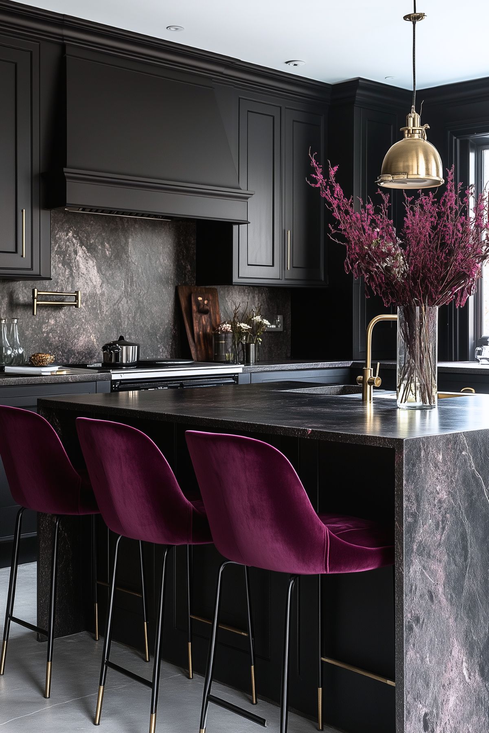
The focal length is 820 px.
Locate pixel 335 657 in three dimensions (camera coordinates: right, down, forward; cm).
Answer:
(26, 84, 237)

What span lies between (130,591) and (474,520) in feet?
4.65

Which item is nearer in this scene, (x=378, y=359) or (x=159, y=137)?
(x=159, y=137)

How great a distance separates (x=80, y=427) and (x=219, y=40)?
332cm

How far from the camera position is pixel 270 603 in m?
2.53

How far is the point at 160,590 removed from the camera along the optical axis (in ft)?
7.63

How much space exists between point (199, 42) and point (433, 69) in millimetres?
1616

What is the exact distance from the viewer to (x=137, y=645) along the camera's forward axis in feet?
9.82

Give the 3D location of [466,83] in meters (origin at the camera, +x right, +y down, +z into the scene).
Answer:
(1.54, -1.97, 5.71)

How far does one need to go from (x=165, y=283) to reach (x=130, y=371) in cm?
119

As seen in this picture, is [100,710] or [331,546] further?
[100,710]

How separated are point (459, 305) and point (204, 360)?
2956 mm

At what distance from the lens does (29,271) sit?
4422mm

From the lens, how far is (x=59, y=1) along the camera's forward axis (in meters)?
4.24

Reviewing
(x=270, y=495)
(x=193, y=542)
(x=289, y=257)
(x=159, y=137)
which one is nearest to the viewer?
(x=270, y=495)

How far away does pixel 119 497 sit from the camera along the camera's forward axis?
2275 mm

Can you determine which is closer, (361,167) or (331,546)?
(331,546)

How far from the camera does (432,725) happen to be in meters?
2.01

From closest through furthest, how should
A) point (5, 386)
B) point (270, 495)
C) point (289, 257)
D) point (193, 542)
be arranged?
1. point (270, 495)
2. point (193, 542)
3. point (5, 386)
4. point (289, 257)

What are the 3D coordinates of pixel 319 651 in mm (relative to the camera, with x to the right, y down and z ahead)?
(217, 826, 2377)

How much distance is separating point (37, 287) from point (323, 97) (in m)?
2.52

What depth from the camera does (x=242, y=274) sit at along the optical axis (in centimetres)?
545

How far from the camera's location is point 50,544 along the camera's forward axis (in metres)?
3.07
